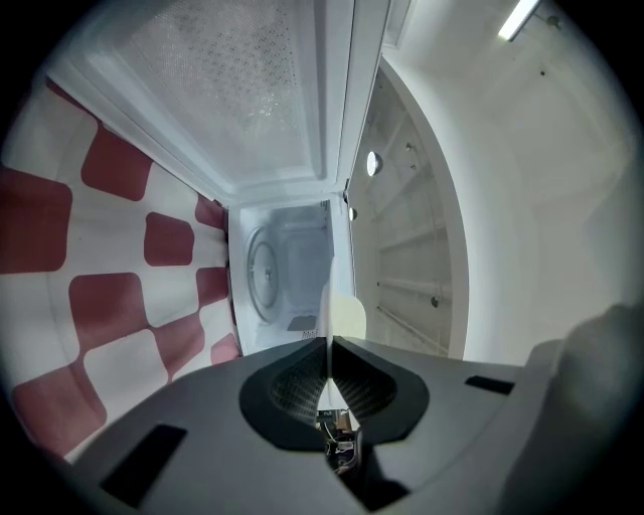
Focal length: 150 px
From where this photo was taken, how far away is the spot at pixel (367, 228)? 220.1 inches
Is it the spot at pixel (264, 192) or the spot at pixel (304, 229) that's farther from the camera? the spot at pixel (304, 229)
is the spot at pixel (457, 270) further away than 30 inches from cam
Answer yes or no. yes
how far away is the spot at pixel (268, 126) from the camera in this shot 4.9 inches
